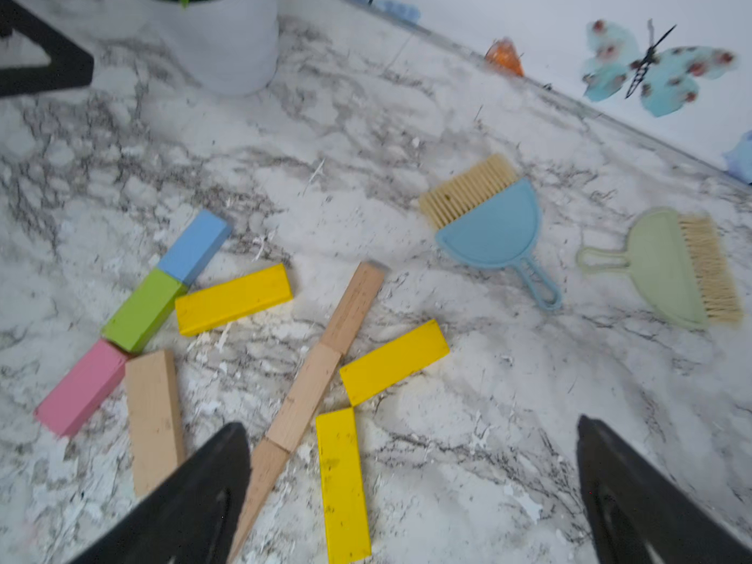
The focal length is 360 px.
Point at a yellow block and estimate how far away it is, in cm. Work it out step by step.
Pixel: (417, 349)
Opposite edges: (345, 387), (443, 336)
Apparent size = sqrt((443 - 345)**2 + (387 - 336)**2) = 110 px
Physical size ~ 9.1 cm
Depth = focal length * physical size / apparent size = 360 * 9.1 / 110 = 29.8 cm
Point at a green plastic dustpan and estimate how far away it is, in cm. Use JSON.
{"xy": [654, 259], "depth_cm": 37.4}
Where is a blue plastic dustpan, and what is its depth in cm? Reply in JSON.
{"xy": [492, 236], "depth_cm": 36.6}
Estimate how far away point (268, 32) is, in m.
0.349
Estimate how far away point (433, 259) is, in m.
0.357
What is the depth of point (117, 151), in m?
0.363
